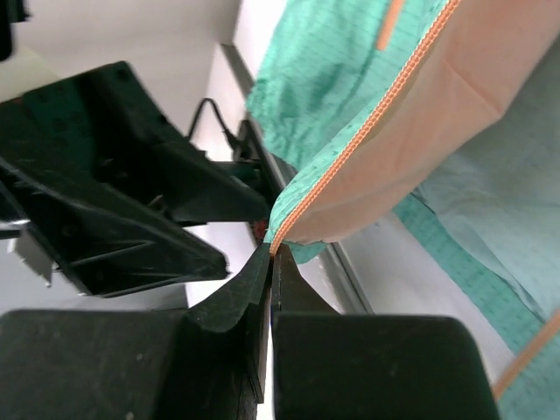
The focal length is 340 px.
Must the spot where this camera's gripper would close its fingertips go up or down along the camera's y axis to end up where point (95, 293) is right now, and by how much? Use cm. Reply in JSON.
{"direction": "down", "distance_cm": 2.4}

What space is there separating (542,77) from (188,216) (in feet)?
0.634

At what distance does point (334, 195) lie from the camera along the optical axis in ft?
0.468

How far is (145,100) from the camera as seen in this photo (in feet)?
0.628

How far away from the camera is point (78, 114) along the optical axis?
17.4 centimetres

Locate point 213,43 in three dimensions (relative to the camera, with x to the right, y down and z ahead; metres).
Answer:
(-0.123, -0.274, 0.570)

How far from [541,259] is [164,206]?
0.199 m

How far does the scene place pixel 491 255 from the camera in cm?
16.6

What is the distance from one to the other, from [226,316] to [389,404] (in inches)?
1.96

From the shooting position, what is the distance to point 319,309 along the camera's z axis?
80 millimetres

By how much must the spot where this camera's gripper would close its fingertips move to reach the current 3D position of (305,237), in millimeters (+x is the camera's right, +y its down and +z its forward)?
(14, -6, 6)

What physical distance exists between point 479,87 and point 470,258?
3.42 inches

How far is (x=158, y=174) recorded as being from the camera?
20.0 centimetres

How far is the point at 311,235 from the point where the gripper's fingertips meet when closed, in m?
0.020

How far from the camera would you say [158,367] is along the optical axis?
0.031 meters

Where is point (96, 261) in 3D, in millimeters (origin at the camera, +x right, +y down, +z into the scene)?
(-96, 27, 172)

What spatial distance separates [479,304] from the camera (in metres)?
0.176

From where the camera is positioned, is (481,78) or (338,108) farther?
(338,108)

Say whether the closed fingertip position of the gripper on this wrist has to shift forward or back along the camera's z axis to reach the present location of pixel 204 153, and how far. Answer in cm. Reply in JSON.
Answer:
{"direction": "forward", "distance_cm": 4.3}

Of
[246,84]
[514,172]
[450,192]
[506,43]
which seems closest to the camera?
[506,43]

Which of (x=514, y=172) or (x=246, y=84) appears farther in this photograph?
(x=246, y=84)

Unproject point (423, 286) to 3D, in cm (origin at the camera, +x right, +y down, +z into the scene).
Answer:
(8.4, 4.9, 21.2)

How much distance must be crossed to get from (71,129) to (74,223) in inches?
1.88

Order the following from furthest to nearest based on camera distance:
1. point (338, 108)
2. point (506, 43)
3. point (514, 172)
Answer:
point (338, 108) > point (514, 172) > point (506, 43)

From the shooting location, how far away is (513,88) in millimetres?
145

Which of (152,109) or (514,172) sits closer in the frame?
(514,172)

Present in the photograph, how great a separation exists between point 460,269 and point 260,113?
0.281 m
